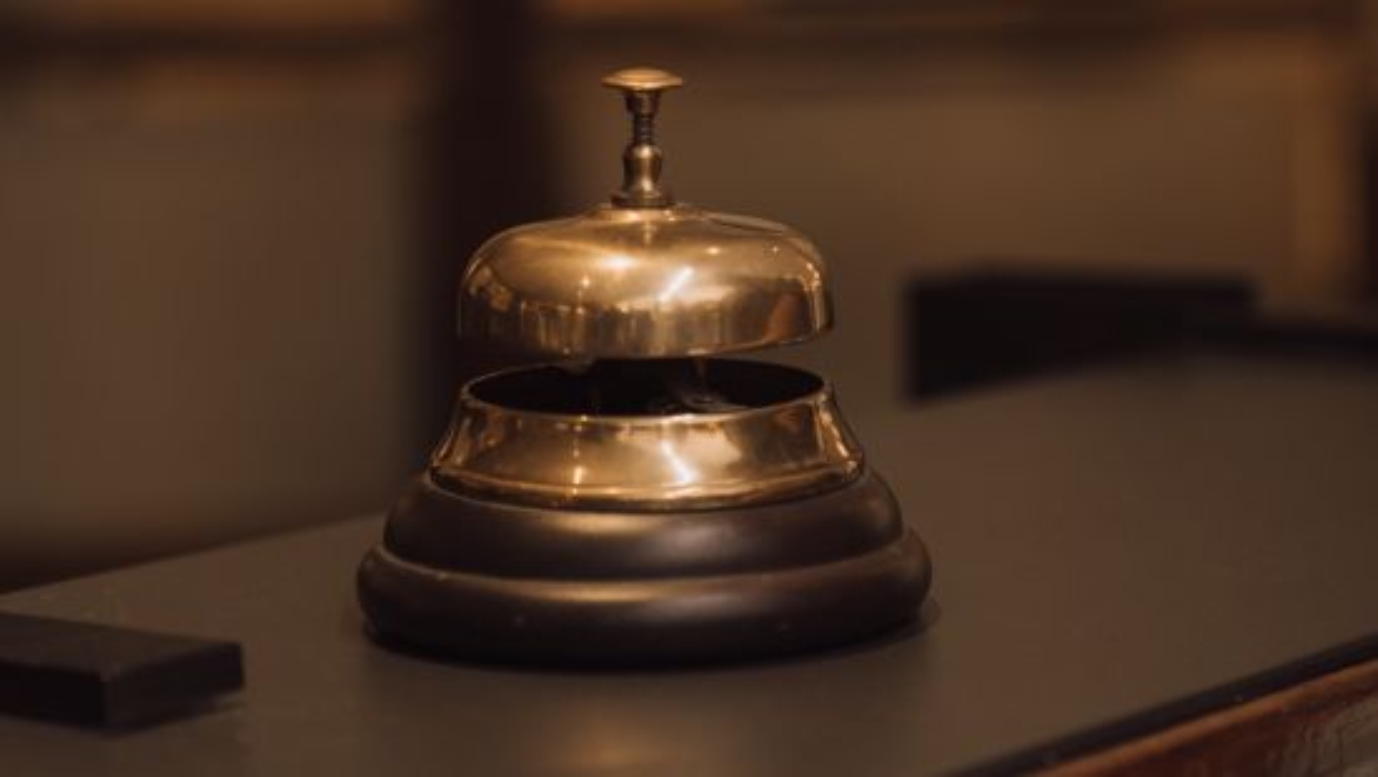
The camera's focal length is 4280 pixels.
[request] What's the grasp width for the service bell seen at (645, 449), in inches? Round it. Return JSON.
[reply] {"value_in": 4}
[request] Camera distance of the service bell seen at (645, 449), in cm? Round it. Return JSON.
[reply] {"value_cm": 75}
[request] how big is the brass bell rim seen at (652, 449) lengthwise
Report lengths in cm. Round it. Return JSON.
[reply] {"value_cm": 8}
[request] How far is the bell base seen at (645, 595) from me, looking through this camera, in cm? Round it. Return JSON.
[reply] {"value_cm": 74}
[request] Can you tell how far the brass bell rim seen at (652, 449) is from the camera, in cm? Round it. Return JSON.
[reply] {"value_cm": 75}
